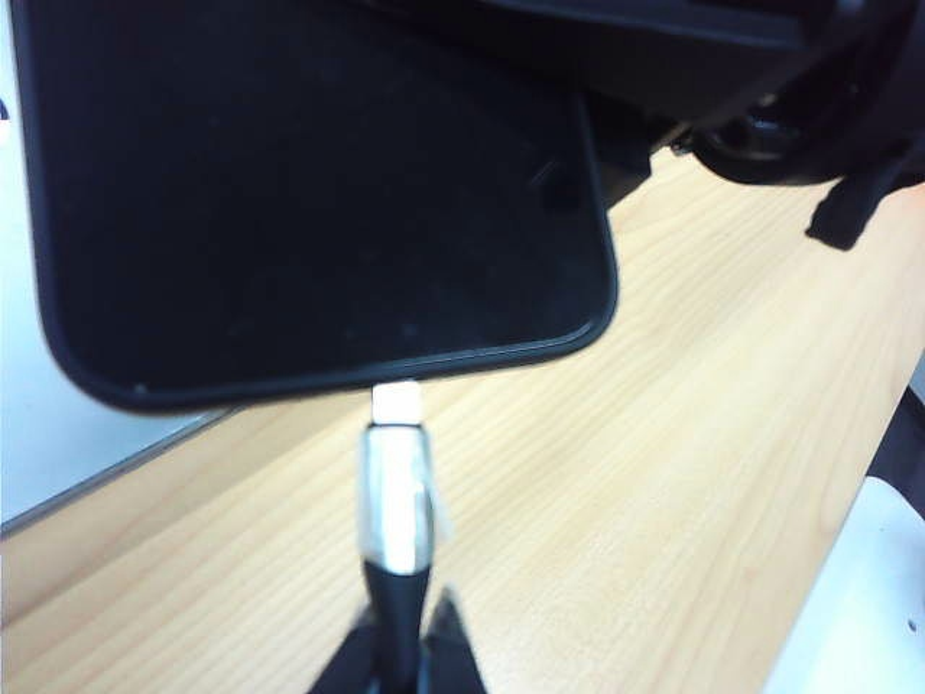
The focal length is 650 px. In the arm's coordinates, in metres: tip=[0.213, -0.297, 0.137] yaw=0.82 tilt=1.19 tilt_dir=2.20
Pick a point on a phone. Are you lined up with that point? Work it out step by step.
Phone: pixel (294, 198)
Where the gripper would land if it went straight down: (410, 611)
Error right in the image ~ -0.031 m
Error up in the image ~ 0.042 m
Image right, in the arm's axes = (cos(yaw), sin(yaw)) = (cos(0.82), sin(0.82)) = (0.682, 0.731)
Image up, in the arm's axes = (-sin(yaw), cos(yaw)) = (-0.731, 0.682)
Move = error right * image right + error up * image up = -0.031 * (0.682, 0.731) + 0.042 * (-0.731, 0.682) = (-0.052, 0.006) m
Goal = tip + move = (0.213, -0.297) + (-0.052, 0.006) = (0.161, -0.291) m
Distance to move = sqrt((-0.052)**2 + 0.006**2) = 0.052 m
Lined up (within 0.02 m)? 0.052 >= 0.02, so no
